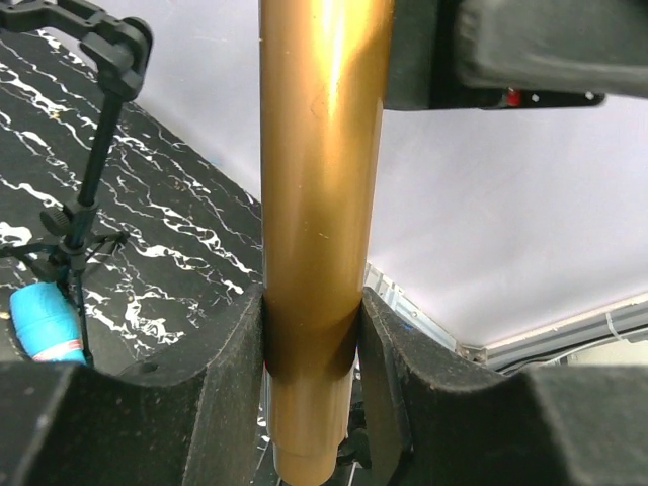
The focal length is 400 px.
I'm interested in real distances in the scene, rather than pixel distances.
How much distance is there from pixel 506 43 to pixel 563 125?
1.459 feet

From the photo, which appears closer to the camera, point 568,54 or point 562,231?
point 568,54

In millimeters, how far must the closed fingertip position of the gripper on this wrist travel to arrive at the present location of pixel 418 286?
572

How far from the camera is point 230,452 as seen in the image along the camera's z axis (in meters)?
0.08

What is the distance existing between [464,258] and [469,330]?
0.18 m

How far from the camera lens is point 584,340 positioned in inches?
23.67

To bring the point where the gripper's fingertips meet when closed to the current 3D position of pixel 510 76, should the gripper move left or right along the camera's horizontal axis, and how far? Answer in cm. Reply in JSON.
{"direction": "right", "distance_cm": 4.0}

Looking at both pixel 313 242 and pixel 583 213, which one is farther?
pixel 583 213

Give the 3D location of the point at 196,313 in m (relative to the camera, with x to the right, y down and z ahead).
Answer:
(-0.143, 0.080, 0.472)

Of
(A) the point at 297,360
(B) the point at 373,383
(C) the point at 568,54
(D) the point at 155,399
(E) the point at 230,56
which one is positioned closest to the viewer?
(D) the point at 155,399

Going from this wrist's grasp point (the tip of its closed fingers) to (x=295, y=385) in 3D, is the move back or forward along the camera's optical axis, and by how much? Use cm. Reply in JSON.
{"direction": "back", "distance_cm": 2.2}

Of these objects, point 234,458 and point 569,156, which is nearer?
point 234,458

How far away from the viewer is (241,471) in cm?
9.5

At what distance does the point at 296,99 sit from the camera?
0.313 feet

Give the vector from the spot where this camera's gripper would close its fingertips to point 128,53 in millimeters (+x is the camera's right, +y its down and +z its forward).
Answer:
(-83, -106, 28)

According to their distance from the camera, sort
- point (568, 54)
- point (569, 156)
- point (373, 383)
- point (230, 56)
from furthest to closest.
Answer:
point (230, 56)
point (569, 156)
point (373, 383)
point (568, 54)

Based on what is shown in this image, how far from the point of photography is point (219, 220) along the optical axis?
0.56m

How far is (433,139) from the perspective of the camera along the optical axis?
494mm

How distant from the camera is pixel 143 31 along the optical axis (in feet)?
0.60

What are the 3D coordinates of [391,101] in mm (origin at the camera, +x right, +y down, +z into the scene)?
(32, -61, 168)

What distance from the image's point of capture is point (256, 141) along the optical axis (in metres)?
0.57

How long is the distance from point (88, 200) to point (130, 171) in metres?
0.25

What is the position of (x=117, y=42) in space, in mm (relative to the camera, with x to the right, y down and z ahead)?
(-90, -92, 177)

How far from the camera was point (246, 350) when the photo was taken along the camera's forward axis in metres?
0.10

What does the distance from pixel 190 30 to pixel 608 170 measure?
20.97 inches

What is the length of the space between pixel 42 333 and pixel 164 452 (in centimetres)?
35.9

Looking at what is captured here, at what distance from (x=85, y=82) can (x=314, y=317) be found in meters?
0.57
